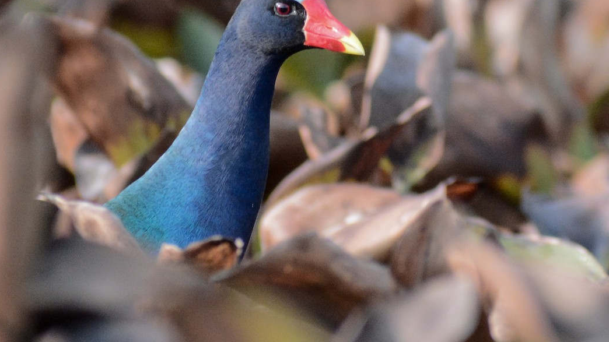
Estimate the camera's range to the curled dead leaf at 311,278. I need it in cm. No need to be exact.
53
